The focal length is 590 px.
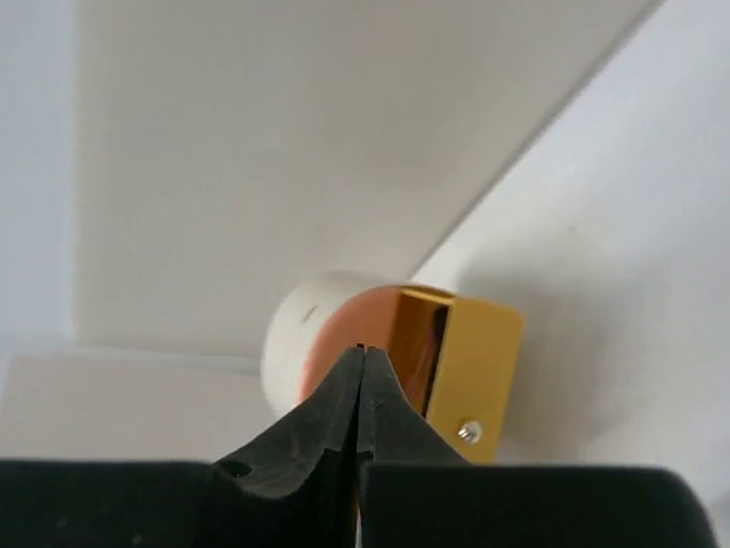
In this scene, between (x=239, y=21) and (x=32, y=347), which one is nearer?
(x=239, y=21)

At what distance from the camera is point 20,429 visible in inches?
34.64

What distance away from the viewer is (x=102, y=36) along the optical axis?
57.2cm

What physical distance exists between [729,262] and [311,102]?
44.1cm

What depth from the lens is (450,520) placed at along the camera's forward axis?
31 mm

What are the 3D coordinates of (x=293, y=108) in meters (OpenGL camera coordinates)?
(-0.079, 0.183, -0.657)

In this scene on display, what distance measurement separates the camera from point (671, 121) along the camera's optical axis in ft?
1.79

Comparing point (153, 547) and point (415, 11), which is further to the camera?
point (415, 11)

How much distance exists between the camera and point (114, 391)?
973 millimetres

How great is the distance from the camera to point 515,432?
0.65 meters

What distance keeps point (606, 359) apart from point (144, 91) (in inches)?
21.41

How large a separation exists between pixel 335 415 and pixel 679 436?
474 millimetres

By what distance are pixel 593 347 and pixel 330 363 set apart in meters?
0.26

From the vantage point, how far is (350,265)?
2.952 ft

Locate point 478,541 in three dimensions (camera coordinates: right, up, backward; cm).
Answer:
(0.6, -1.4, -3.1)

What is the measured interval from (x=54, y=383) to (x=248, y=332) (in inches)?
12.32

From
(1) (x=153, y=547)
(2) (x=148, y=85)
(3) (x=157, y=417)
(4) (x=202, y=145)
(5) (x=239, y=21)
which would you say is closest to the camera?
(1) (x=153, y=547)

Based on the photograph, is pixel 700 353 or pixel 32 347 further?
pixel 32 347

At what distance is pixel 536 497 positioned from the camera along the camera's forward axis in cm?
3.2

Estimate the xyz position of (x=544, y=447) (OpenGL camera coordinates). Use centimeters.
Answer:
(19.0, -18.3, -60.8)

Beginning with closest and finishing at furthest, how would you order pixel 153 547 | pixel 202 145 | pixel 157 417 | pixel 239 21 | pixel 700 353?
pixel 153 547, pixel 700 353, pixel 239 21, pixel 202 145, pixel 157 417

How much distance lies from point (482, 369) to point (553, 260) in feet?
0.65

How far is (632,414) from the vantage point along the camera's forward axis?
0.52 meters
